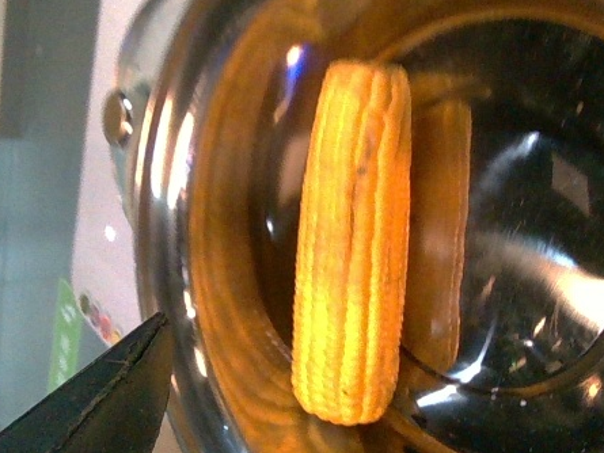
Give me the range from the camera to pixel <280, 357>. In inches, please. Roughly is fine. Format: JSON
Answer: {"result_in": 10}
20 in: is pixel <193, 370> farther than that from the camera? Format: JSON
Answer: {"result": false}
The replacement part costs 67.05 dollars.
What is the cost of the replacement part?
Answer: 67.05 dollars
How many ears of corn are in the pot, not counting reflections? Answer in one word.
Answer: One
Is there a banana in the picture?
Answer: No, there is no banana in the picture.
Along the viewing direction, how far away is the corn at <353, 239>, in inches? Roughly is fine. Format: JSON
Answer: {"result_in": 9}
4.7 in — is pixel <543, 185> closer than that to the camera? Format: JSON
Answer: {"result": false}
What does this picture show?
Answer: A yellow ear of corn, possibly a toy, rests inside a shiny metal pot with a dark gripper part at the lower left edge.
